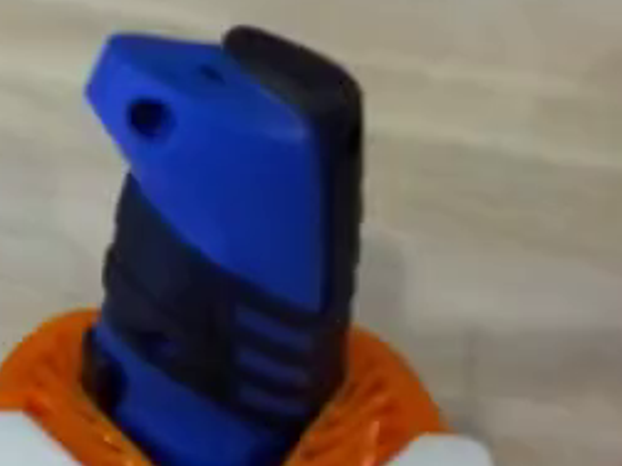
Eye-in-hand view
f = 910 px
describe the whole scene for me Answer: A blurry close-up shows a blue and black object with a hole near its angled end, sitting between ribbed orange gripper fingers with white parts at the bottom corners. Behind it is a pale surface with a wood-like grain. Nothing else is clearly visible.
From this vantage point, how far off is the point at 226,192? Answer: 6.0 inches from the camera.
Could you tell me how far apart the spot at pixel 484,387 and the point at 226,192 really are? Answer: Somewhere around 14.0 inches.
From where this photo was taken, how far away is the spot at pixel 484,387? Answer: 19.0 inches, roughly.
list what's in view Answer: blue and black object, orange gripper fingers, pale wood-look surface
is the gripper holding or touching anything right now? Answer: Yes, it appears to have a blue and black object between its orange fingers.
